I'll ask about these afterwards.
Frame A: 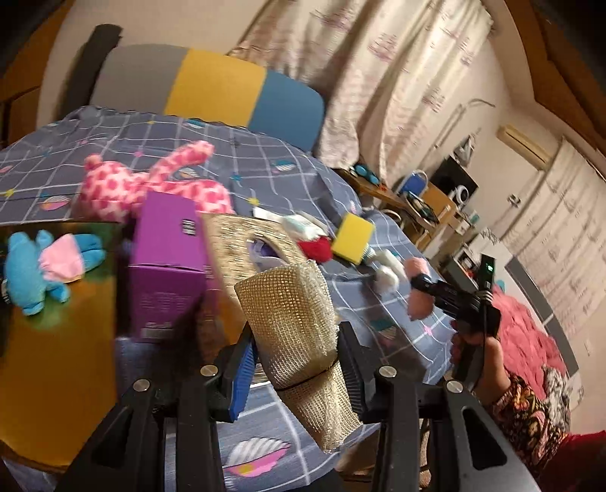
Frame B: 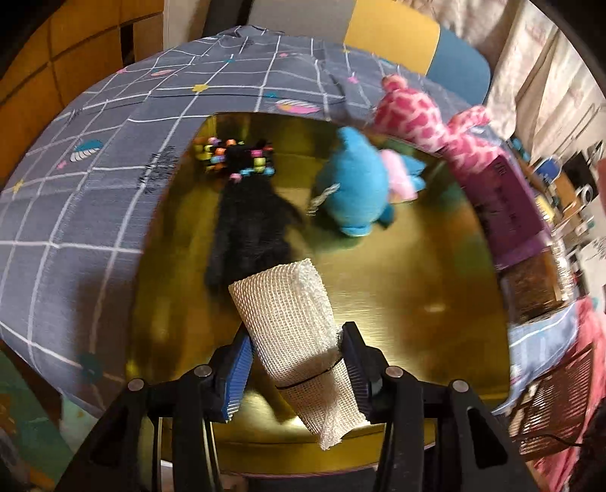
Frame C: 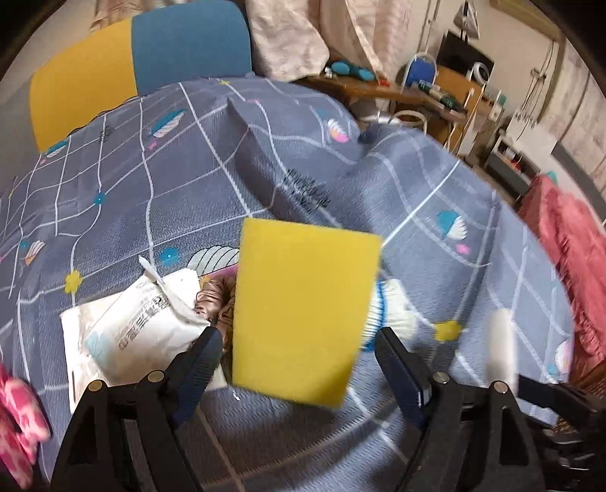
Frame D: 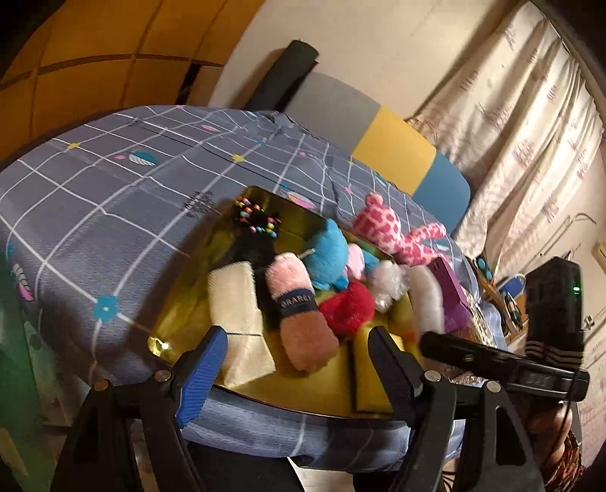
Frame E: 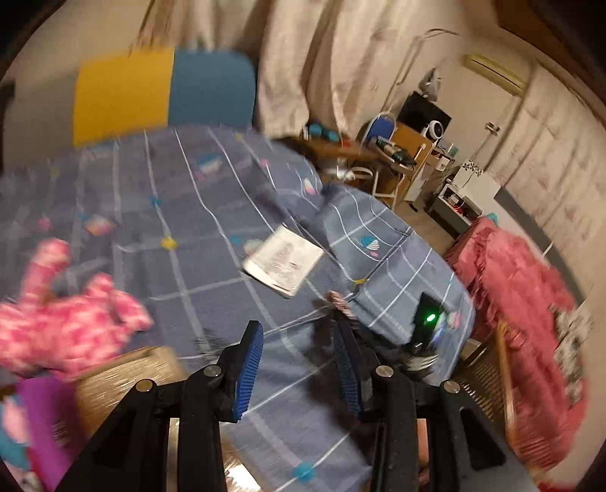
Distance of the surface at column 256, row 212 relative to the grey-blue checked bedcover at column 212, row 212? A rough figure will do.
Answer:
10 cm.
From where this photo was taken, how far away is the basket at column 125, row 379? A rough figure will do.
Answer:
13 cm.
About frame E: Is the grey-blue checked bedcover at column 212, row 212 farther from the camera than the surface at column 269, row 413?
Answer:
Yes.
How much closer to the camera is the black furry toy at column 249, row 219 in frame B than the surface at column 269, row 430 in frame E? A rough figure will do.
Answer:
7 cm.
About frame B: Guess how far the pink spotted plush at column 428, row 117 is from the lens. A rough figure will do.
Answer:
20 cm.
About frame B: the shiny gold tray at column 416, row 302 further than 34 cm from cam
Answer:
No.
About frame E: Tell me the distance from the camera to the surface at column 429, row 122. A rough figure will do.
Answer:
174 cm.
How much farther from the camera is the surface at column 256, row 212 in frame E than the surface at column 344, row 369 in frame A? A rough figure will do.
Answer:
41 cm.
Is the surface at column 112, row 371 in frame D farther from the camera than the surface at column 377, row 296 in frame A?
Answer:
No.
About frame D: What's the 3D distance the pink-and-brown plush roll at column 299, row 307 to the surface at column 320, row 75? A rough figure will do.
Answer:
114 cm.
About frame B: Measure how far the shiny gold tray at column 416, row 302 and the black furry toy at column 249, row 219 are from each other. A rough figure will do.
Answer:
16 cm.
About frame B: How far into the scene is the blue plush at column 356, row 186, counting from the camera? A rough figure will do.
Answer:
16 cm.
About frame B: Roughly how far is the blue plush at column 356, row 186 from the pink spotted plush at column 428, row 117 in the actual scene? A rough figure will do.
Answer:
16 cm.
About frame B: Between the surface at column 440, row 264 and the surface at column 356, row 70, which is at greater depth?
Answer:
The surface at column 356, row 70.
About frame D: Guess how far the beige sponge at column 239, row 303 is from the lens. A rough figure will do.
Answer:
20 cm.
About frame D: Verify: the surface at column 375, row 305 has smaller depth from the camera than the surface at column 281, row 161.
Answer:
Yes.
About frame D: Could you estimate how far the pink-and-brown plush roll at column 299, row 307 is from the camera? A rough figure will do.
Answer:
22 cm.
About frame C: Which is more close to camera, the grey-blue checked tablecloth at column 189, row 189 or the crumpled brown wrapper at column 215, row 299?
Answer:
The crumpled brown wrapper.
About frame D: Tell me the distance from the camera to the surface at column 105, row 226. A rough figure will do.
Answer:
20 cm.
